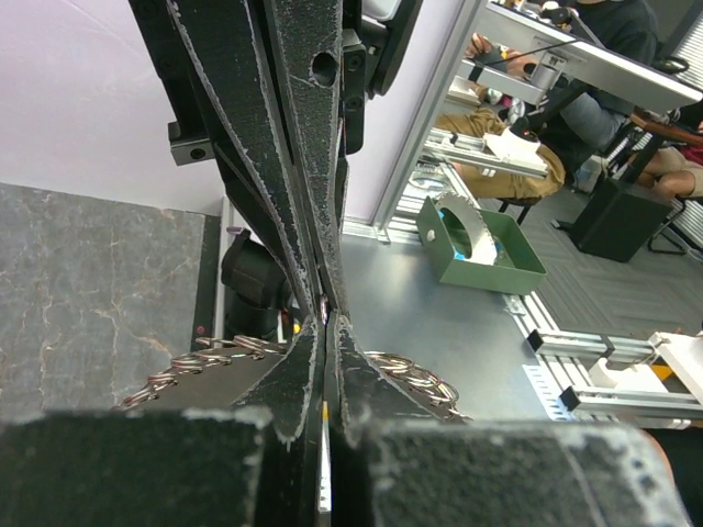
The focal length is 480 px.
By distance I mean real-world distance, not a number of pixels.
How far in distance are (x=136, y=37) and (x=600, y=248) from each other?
124.66 inches

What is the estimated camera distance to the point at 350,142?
7.87 inches

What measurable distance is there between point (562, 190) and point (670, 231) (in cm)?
91.9

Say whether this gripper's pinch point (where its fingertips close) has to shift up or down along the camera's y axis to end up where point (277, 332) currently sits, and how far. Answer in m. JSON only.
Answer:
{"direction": "down", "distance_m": 0.067}

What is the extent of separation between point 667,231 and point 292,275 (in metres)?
4.491

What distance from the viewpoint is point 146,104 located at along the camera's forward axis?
0.704m

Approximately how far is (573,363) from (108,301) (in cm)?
71.1

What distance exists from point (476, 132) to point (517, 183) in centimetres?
21.6

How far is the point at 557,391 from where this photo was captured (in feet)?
2.365

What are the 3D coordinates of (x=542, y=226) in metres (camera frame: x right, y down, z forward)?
(1.276, -0.248, 3.236)

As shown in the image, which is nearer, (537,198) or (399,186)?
(399,186)

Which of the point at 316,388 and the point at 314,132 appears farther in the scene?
the point at 314,132

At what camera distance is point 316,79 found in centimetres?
13.7

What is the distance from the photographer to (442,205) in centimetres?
95.3

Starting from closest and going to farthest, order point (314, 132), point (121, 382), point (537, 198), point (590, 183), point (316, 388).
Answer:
1. point (316, 388)
2. point (314, 132)
3. point (121, 382)
4. point (537, 198)
5. point (590, 183)

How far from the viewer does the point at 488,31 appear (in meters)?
0.843

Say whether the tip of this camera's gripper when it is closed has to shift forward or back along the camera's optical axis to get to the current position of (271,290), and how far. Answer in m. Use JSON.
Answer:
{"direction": "forward", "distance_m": 0.371}

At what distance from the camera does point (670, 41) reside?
13.402 feet

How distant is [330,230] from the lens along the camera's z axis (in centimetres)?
14.6

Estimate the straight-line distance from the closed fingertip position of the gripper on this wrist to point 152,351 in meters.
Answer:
0.468

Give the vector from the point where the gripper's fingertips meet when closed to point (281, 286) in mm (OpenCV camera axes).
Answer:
(-70, 6, 376)

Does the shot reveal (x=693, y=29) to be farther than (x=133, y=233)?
Yes

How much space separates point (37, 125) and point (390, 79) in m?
0.548

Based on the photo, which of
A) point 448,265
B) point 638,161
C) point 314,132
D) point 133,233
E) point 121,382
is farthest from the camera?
point 638,161

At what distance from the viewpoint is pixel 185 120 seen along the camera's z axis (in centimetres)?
18.2

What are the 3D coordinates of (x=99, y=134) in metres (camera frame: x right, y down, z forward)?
(-0.393, -0.201, 0.718)

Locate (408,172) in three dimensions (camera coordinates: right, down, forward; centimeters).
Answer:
(10.0, -16.2, 85.5)
